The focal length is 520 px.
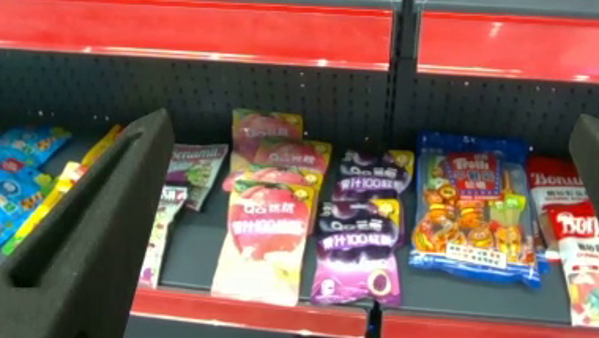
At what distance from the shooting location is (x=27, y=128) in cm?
86.3

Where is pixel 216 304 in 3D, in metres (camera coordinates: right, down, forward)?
(-0.097, 0.163, 0.644)

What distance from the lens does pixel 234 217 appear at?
692 mm

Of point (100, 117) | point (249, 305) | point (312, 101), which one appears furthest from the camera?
point (100, 117)

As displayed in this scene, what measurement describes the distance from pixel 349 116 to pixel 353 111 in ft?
0.041

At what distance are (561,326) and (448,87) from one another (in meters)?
0.340

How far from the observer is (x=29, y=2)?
0.381 metres

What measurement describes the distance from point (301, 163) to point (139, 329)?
1.564 feet

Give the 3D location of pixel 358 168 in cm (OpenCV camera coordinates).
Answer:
(8.9, 0.0, 75.5)

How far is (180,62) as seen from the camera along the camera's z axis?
0.780 m

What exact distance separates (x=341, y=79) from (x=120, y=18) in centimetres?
42.2

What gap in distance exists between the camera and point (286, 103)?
79.9 cm

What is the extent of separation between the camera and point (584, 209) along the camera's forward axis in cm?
65.9

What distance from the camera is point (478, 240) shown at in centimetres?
64.1

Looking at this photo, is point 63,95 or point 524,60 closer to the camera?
point 524,60

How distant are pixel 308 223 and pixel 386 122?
0.222m

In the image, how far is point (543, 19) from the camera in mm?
318

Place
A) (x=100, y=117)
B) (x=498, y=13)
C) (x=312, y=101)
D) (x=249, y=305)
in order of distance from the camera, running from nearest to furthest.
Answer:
(x=498, y=13) < (x=249, y=305) < (x=312, y=101) < (x=100, y=117)

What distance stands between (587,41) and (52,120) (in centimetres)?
82.4

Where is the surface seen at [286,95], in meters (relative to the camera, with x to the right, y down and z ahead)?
(-0.017, -0.109, 0.787)

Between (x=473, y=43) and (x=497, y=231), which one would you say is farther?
(x=497, y=231)

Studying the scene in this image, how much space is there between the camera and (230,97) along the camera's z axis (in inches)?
31.83

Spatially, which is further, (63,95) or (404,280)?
(63,95)
